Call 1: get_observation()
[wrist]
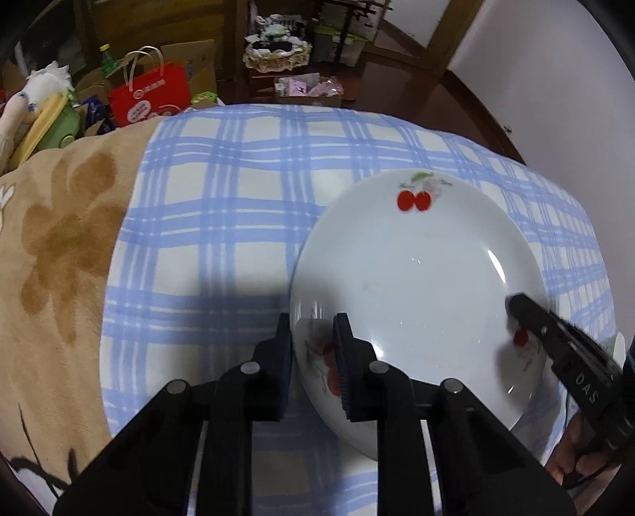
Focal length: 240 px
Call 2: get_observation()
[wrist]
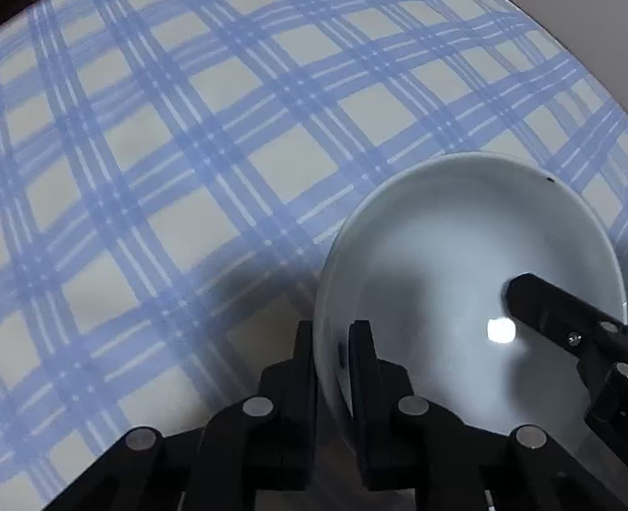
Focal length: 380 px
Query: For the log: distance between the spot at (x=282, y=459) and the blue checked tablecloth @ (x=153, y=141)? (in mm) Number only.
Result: 148
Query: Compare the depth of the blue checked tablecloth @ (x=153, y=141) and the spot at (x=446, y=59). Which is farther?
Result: spot at (x=446, y=59)
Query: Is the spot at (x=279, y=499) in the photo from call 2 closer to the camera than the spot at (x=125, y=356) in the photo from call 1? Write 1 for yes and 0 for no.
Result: 0
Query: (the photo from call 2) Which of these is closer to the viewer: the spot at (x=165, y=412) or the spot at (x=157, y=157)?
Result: spot at (x=165, y=412)
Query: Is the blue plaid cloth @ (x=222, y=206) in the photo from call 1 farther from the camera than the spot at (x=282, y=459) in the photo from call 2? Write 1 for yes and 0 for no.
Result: 1
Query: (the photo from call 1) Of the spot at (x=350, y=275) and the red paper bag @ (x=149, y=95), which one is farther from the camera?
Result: red paper bag @ (x=149, y=95)
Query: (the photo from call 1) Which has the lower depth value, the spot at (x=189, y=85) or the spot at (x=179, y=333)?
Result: spot at (x=179, y=333)
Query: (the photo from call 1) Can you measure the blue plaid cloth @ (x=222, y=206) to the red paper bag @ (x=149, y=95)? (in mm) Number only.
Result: 635
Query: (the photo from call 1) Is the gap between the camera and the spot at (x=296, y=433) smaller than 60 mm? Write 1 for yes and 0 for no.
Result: 0
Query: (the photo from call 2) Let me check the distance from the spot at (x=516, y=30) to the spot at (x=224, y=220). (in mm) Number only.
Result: 276
